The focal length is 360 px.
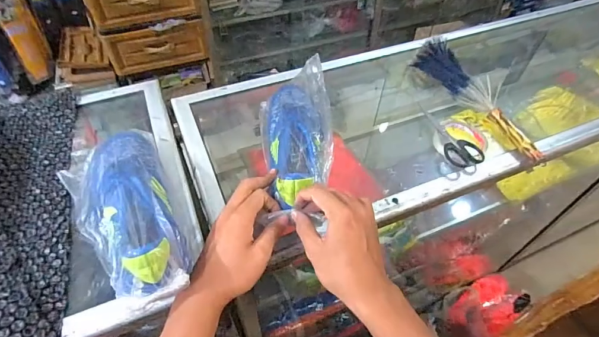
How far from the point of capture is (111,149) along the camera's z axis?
0.50 metres

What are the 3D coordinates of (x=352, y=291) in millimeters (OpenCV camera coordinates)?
(55, 127, 380)

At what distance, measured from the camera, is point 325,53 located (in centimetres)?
221.9

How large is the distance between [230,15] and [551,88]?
138.0cm

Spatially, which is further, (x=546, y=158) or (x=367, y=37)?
(x=367, y=37)

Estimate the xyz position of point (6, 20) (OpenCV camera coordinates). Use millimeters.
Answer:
(-1213, -615, 1494)

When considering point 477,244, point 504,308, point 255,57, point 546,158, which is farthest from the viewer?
point 255,57

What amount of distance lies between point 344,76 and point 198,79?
2.842 ft

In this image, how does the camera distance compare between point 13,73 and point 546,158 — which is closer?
point 546,158

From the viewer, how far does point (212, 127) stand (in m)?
2.21

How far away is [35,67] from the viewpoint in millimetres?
1674

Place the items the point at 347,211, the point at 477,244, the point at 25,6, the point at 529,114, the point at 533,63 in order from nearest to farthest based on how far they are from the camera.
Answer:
the point at 347,211
the point at 529,114
the point at 533,63
the point at 477,244
the point at 25,6

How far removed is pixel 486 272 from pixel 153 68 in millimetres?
1616

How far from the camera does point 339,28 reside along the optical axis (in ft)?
6.81

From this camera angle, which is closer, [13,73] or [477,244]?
[477,244]

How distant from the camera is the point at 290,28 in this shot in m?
1.98

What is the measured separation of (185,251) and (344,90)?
75.97 inches

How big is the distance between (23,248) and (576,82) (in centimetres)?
149.0

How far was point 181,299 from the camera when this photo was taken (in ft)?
1.28

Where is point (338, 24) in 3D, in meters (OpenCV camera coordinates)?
(0.225, -0.826, 2.058)

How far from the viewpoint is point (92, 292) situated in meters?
0.44

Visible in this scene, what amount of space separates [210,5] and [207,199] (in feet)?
4.71

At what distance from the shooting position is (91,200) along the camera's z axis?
1.454ft
